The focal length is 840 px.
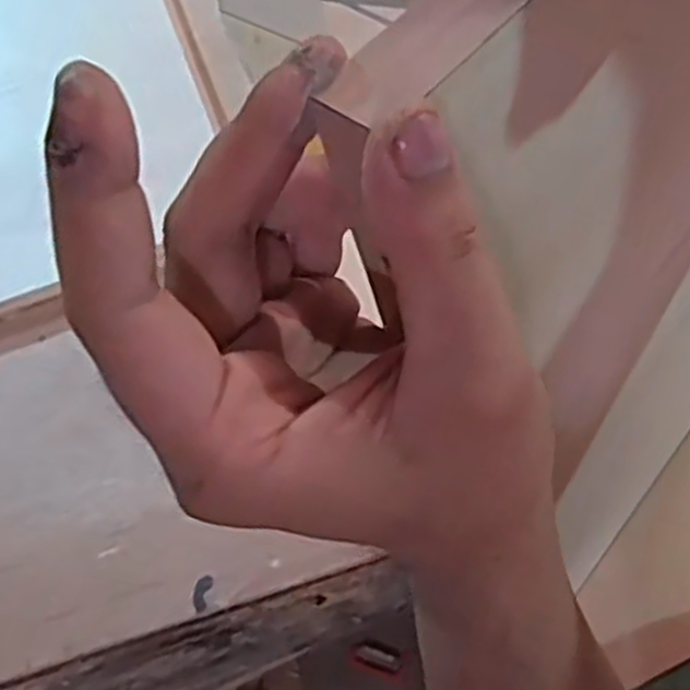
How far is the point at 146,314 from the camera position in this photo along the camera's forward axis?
0.588 feet

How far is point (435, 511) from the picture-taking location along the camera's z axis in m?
0.199

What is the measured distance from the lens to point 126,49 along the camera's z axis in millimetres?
1082

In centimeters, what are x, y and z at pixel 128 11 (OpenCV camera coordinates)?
(-26.0, -41.8, 111.8)

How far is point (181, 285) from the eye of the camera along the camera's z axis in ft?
0.640

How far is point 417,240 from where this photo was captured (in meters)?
0.172

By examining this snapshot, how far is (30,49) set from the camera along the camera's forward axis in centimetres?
109.5

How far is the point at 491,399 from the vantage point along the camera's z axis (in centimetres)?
18.2

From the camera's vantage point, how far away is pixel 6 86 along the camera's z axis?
1.080 metres

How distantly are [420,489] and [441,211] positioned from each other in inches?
2.51

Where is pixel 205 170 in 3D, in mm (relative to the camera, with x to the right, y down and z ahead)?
(-29, -38, 194)

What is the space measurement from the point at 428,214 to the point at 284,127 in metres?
0.039

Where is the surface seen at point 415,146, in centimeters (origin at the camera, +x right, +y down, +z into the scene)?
(1.5, -4.0, 17.0)

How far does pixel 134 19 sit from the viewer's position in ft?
3.637
